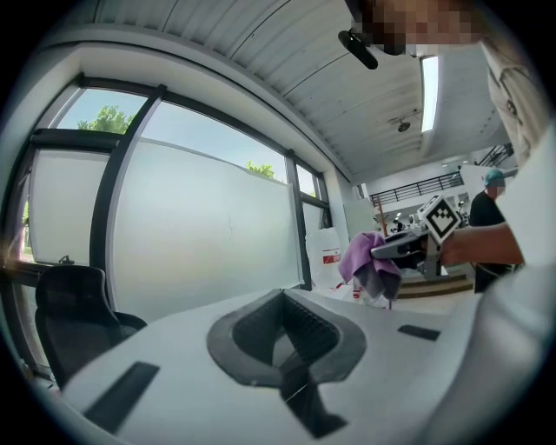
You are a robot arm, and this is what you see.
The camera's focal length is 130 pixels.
<question>For this image, determine the depth of the spot at pixel column 182, row 126.</question>
<answer>approx. 0.846 metres</answer>
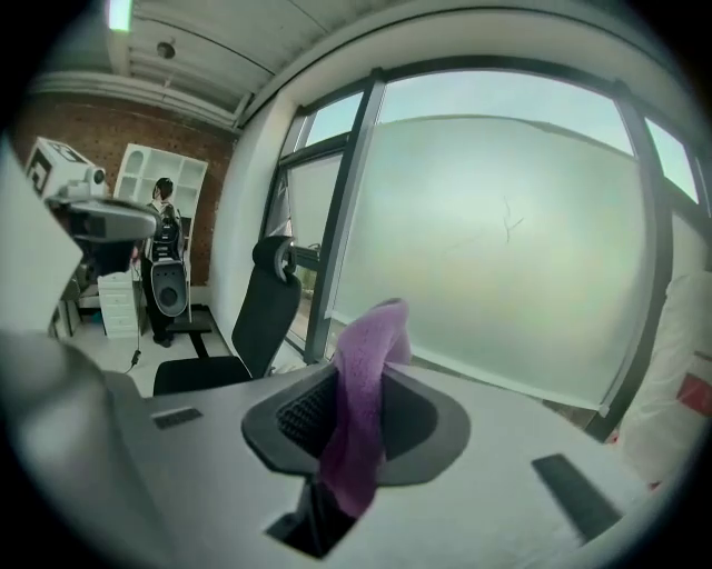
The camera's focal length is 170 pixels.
<question>For this image, determine the depth of the spot at pixel column 412, row 325.</question>
<answer>approx. 0.803 metres</answer>
